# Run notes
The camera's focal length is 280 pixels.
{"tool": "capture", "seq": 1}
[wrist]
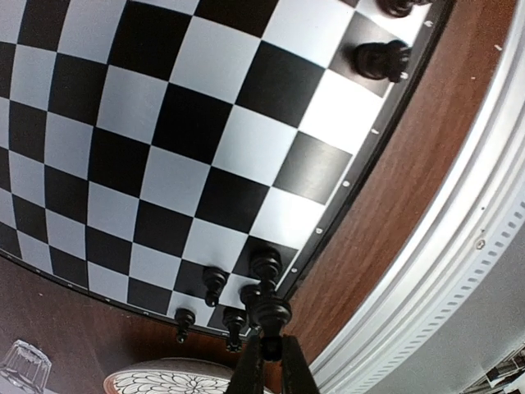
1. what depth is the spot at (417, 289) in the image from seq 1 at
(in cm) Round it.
About 21 centimeters
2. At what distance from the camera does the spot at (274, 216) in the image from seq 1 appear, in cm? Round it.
About 15 centimeters
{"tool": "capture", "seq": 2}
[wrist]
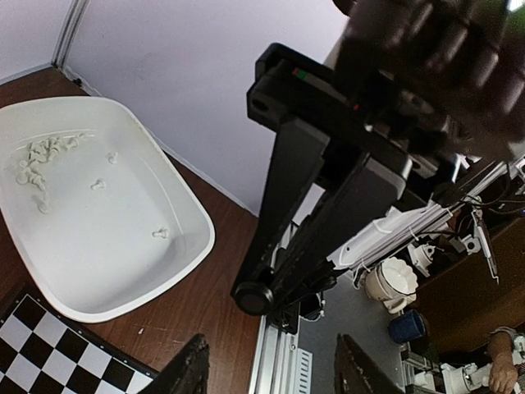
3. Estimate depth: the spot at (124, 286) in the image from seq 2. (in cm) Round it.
About 34 centimeters
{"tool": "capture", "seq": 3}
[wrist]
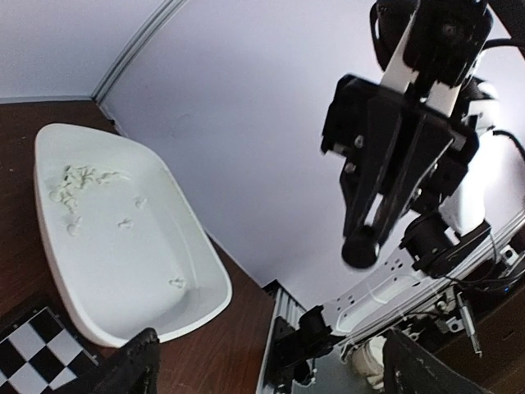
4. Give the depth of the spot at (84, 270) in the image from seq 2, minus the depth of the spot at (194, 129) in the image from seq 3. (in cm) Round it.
-33 centimeters
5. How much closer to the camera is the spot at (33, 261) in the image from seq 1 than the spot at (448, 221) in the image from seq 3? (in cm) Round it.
21 centimeters
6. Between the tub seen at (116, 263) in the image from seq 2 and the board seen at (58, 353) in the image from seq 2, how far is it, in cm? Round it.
About 16 centimeters
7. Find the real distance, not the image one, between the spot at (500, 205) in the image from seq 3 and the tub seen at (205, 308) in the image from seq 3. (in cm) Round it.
About 76 centimeters
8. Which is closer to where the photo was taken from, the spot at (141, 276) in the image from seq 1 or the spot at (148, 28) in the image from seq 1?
The spot at (148, 28) in the image from seq 1
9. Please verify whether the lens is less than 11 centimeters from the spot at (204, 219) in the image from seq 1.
No
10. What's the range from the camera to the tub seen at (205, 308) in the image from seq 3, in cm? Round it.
About 39 centimeters
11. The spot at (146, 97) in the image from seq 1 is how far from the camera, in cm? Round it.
About 11 centimeters
